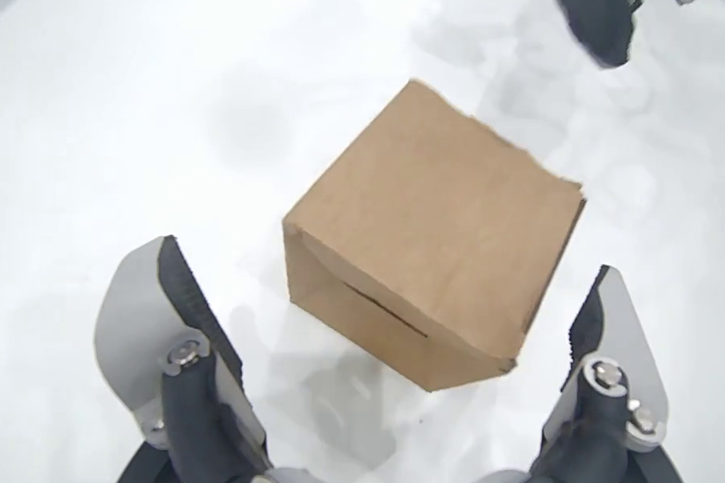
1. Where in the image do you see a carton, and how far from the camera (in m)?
(431, 237), 0.118 m
